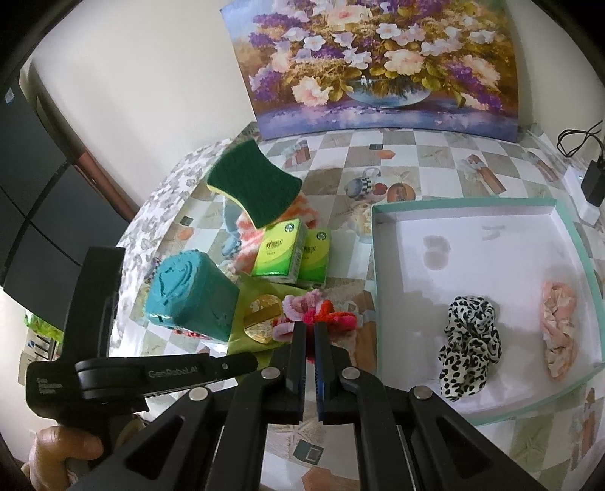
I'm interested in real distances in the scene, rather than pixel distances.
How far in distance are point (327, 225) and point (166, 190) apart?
20.96 inches

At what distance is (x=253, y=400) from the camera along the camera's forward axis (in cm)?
6.4

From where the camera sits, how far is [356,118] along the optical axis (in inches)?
15.51

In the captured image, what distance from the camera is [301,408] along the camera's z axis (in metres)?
0.068

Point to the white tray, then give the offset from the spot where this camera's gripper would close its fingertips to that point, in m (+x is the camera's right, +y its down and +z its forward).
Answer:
(473, 223), offset (0.198, -0.088, 0.093)

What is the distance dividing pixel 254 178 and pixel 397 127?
1.096ft

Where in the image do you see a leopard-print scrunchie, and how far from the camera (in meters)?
(469, 348), 0.141 meters

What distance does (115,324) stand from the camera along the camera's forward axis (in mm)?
333

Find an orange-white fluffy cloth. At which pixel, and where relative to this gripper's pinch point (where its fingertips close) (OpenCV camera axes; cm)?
(250, 238), offset (-7.3, -7.2, 15.8)

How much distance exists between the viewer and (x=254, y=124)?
540 mm

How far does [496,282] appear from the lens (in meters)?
0.181

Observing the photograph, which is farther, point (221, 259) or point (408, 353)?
point (221, 259)

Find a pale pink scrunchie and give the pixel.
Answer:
(560, 325)

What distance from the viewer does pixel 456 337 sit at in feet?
0.511

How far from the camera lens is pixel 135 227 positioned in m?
0.508

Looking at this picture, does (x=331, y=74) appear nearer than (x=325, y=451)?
No

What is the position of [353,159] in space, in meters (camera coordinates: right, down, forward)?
(0.078, -0.177, 0.353)

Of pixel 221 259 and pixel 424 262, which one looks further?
pixel 221 259

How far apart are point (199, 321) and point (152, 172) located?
1.035 meters

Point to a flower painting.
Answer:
(378,64)

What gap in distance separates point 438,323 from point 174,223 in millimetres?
441

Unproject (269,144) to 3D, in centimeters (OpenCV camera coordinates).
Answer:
(-8.7, -28.6, 48.4)
